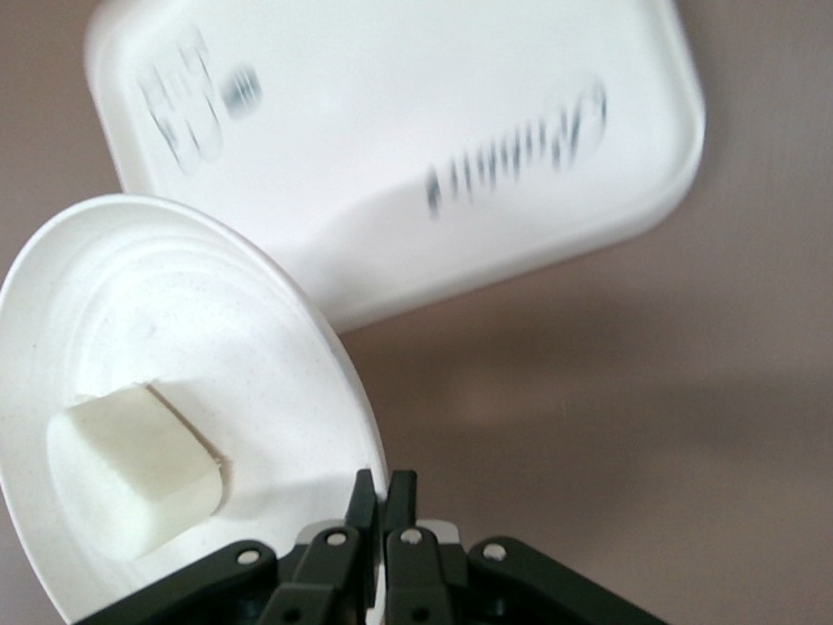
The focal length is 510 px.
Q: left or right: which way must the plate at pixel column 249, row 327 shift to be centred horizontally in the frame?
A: right
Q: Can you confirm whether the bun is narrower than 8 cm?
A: Yes.
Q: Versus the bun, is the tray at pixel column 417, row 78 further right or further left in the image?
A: right
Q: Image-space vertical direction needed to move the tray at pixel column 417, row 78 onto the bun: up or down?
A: down
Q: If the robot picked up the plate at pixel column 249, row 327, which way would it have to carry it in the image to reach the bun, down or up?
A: down
